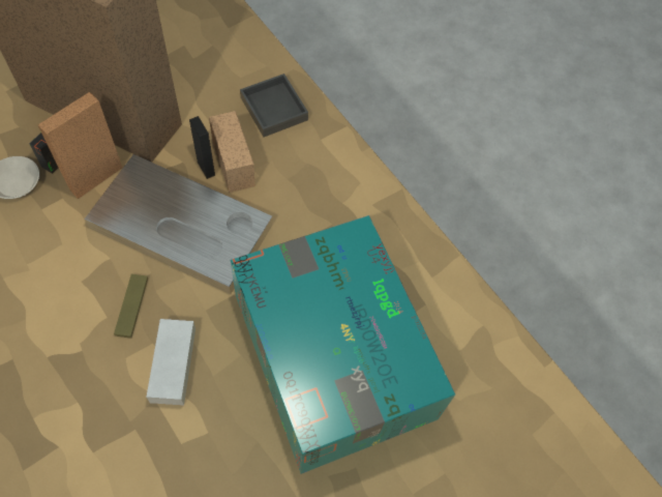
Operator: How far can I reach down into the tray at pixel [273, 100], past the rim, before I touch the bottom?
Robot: 13 millimetres
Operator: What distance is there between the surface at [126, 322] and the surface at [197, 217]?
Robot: 136 millimetres
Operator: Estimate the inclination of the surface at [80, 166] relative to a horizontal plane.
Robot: 90°
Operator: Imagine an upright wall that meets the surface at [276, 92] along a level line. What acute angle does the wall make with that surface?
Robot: 90°
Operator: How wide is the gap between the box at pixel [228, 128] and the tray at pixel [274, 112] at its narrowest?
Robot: 26 millimetres
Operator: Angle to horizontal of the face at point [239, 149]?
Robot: 0°
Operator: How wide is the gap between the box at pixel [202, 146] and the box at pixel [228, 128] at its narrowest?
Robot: 9 millimetres
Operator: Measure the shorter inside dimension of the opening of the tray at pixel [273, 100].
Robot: 55 millimetres
